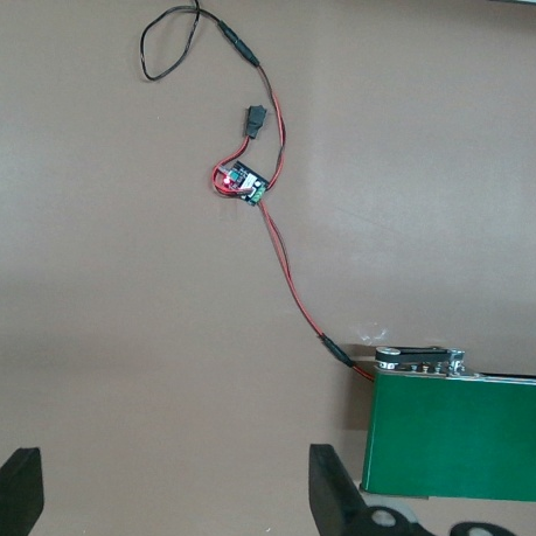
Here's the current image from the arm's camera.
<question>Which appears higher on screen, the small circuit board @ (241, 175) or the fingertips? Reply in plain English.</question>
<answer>In the picture, the small circuit board @ (241, 175) appears higher than the fingertips.</answer>
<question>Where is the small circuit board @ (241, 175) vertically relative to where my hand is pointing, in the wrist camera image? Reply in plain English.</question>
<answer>It's 16.1 cm up.</answer>
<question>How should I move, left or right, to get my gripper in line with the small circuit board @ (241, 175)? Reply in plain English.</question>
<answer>Looks like right.</answer>
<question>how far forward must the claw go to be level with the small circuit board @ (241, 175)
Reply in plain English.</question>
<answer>40.2 cm in the pointing direction.</answer>
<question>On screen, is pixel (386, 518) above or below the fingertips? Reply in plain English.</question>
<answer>In the photo, pixel (386, 518) is below the fingertips.</answer>
